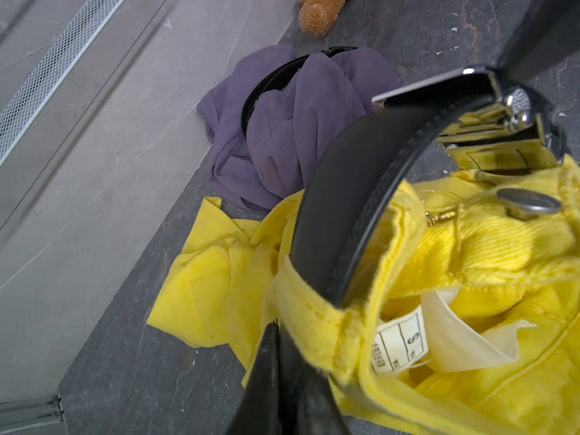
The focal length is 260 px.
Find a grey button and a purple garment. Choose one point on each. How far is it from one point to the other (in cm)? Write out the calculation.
Grey button: at (525, 203), depth: about 11.0 cm
Purple garment: at (264, 165), depth: about 38.5 cm
Difference in the image plane: about 14.3 cm
Depth difference = 38.5 - 11.0 = 27.5 cm
Distance = sqrt(difference in the image plane^2 + depth difference^2) = sqrt(14.3^2 + 27.5^2) = 31.0 cm
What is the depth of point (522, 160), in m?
0.124
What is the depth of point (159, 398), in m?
0.420
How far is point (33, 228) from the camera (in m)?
0.445
